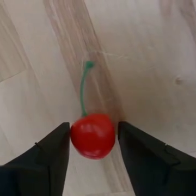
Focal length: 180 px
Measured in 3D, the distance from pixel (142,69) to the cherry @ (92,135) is 43 mm.
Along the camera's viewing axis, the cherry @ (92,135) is 94 mm out.
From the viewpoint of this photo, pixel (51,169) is 61 mm away.
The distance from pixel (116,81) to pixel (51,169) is 58 mm.
